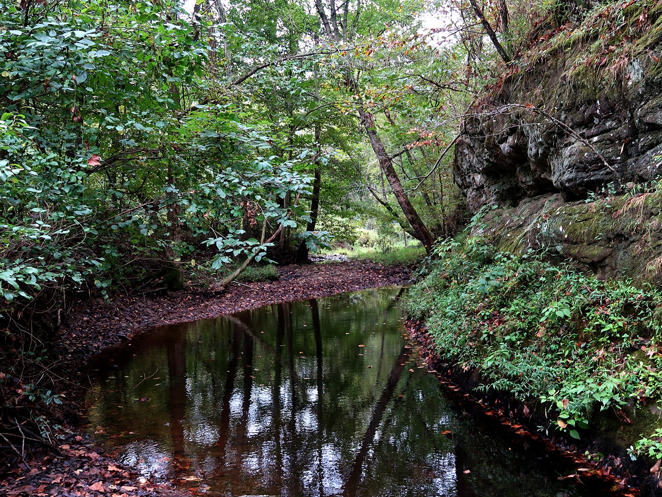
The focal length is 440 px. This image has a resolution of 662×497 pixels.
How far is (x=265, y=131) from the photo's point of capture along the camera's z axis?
7.11m

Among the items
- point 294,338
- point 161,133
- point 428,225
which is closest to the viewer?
point 161,133

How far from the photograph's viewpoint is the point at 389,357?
29.1 ft

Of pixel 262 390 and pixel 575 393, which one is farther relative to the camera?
pixel 262 390

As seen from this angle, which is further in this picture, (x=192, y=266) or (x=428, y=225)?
(x=428, y=225)

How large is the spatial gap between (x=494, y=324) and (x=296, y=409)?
3226mm

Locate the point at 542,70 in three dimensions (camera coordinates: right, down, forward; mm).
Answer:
(4349, -3653, 8529)

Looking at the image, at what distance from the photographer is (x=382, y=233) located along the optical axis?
985 inches

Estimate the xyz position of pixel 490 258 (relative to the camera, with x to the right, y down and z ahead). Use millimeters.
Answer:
(3376, 203, 9008)

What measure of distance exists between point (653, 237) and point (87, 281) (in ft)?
32.8

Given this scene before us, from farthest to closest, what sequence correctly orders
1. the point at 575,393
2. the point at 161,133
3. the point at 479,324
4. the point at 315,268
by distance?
the point at 315,268, the point at 479,324, the point at 161,133, the point at 575,393

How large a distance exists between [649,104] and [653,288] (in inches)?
115

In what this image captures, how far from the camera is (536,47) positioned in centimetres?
892

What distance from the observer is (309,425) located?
6128 mm

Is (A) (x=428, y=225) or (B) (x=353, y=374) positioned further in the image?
(A) (x=428, y=225)

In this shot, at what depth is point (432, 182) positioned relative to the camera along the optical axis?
54.8 feet

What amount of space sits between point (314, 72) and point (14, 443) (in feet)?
38.8

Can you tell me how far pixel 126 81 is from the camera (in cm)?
528

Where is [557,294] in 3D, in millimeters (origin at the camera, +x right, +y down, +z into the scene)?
(3237, 655, 5997)

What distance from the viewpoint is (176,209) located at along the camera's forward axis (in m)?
6.16

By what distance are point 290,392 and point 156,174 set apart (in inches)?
154

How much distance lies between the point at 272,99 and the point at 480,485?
10826 millimetres

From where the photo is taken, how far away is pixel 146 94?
18.1ft
